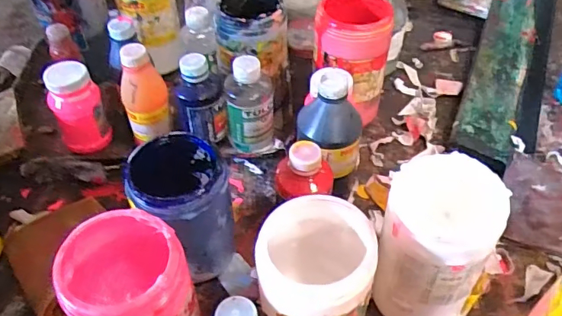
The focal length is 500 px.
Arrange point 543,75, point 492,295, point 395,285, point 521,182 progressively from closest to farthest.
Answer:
point 395,285, point 492,295, point 521,182, point 543,75

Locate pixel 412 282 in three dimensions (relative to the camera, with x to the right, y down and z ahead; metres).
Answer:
(0.116, 0.110, 0.440)

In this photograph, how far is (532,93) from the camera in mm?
735

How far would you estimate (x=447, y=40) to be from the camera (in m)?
0.845

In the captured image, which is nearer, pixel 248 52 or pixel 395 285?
pixel 395 285

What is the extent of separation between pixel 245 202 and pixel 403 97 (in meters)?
0.310

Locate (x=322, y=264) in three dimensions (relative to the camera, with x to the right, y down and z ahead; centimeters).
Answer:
(4.1, 10.6, 49.1)

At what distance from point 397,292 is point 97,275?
270 millimetres

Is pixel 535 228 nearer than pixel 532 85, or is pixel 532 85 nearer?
pixel 535 228

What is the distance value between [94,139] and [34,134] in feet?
0.417

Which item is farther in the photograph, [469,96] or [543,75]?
[543,75]

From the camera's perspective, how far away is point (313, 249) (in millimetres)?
475

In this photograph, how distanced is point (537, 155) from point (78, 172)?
607mm

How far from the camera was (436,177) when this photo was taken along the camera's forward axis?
42.2cm

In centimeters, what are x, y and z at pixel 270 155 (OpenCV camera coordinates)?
(-1.4, -0.3, 66.9)

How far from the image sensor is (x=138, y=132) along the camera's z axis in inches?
25.56

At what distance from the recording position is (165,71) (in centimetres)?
76.1

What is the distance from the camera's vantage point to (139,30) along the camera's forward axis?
721 mm

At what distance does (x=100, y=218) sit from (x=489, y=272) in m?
0.401

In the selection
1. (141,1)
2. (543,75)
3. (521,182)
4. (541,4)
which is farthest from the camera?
(541,4)

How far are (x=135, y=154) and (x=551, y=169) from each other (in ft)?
1.708

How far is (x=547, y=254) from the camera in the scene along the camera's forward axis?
55.4 cm

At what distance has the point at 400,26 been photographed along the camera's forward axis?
73.1 cm
